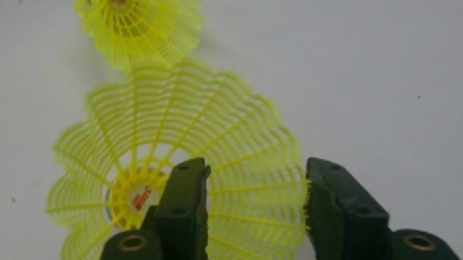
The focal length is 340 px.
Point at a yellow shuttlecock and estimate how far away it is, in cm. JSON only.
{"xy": [139, 10], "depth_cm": 22.2}
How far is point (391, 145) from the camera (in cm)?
17.1
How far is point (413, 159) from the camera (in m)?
0.166
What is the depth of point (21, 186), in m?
0.160
